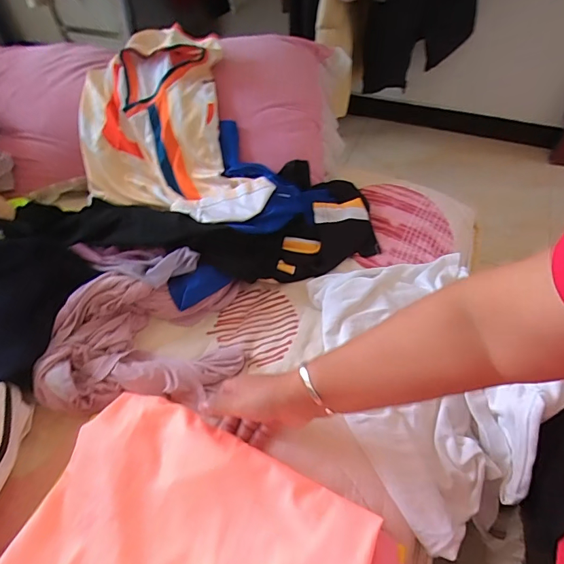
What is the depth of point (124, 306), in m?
0.527
